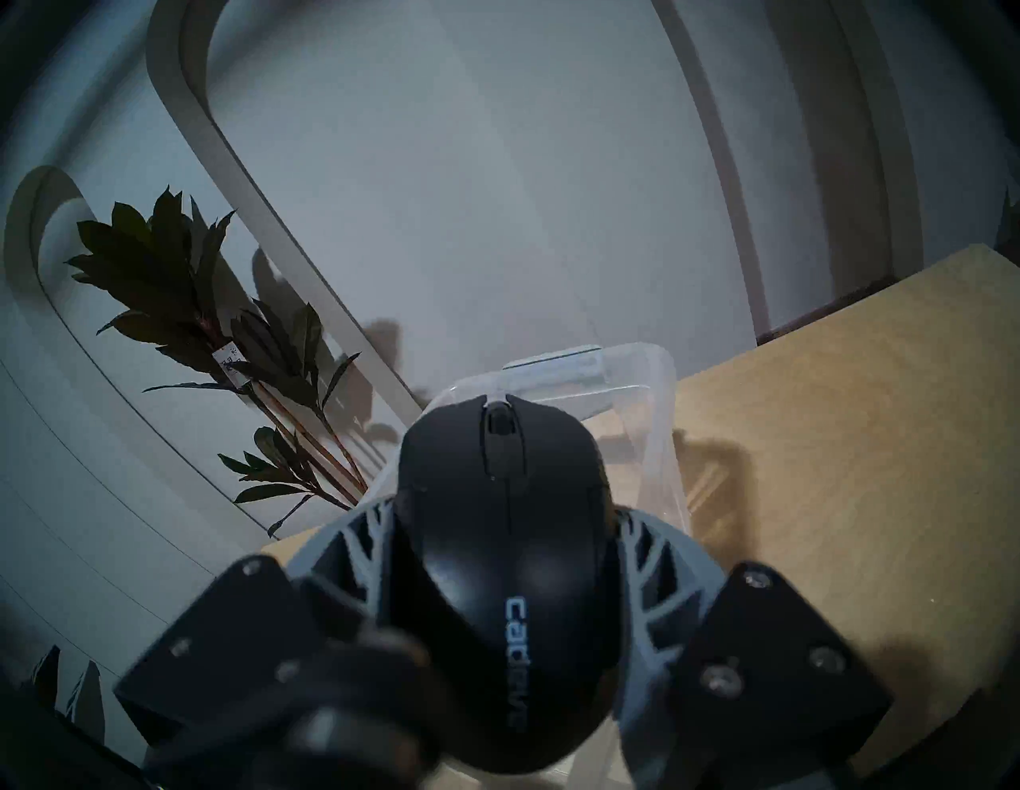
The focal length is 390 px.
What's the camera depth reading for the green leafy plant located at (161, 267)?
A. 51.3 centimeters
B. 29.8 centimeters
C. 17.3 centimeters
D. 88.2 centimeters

D. 88.2 centimeters

